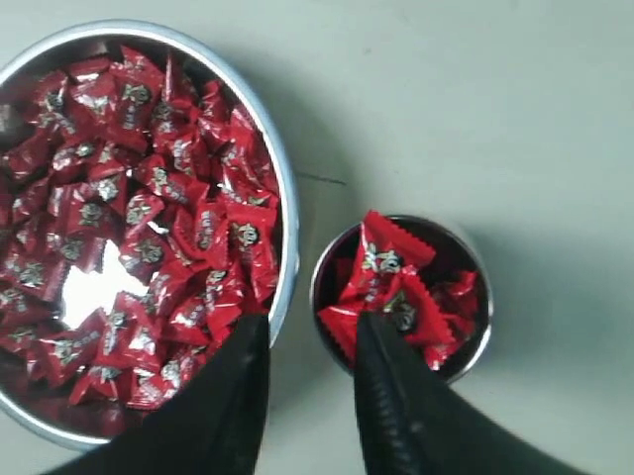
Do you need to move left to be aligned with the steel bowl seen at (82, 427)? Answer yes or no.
Yes.
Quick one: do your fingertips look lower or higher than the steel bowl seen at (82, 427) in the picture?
Higher.
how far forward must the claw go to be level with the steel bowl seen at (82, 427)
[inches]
4.4 in.
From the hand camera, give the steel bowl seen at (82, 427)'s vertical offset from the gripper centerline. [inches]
Down: 5.1 in.
